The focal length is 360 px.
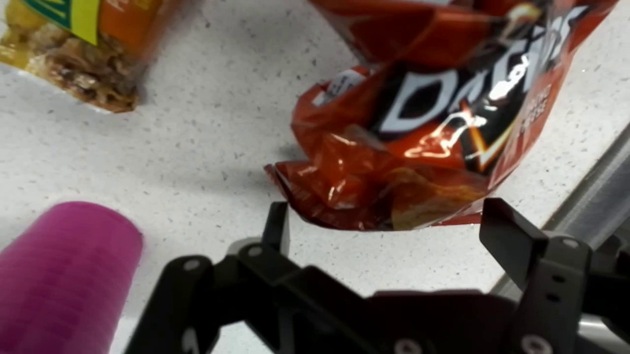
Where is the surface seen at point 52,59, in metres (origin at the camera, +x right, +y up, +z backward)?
(-0.092, 0.041, -0.126)

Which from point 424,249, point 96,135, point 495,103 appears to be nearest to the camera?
point 495,103

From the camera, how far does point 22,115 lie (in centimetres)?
16.9

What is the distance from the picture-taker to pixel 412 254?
0.220m

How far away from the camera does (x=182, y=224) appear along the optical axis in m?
0.209

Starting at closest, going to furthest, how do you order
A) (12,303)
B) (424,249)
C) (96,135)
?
(12,303) < (96,135) < (424,249)

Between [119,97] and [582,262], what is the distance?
0.566ft

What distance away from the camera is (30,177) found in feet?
0.623

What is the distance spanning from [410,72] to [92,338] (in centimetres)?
16.6

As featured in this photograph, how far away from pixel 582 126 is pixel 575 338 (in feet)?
0.432

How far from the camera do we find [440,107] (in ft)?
0.335

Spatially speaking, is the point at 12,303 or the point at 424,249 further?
the point at 424,249

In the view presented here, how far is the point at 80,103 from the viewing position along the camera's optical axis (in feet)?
0.541

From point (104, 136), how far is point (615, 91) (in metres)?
0.235

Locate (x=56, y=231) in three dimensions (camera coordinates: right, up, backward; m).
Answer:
(-0.126, -0.026, -0.175)

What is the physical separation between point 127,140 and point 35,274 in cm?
6.9

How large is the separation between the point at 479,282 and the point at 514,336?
180 millimetres

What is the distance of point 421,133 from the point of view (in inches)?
4.16

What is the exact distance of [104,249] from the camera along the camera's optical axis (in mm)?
181

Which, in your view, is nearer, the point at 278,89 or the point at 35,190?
the point at 278,89

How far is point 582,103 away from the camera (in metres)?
0.162

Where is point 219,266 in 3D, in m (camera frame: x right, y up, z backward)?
(-0.032, -0.029, -0.116)

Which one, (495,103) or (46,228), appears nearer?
(495,103)
